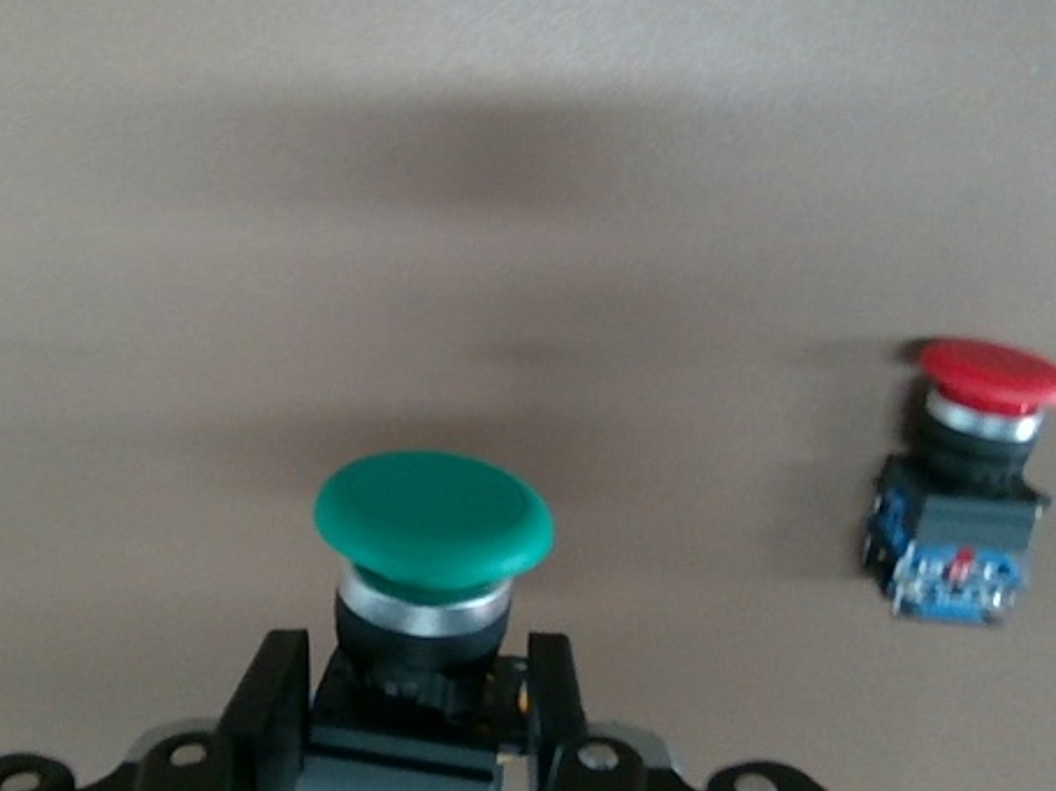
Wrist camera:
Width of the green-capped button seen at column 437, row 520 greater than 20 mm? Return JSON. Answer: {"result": true}
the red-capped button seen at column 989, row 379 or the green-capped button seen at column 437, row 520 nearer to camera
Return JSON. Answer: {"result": "green-capped button"}
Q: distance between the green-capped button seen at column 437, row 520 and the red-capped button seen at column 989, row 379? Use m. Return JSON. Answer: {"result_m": 0.175}
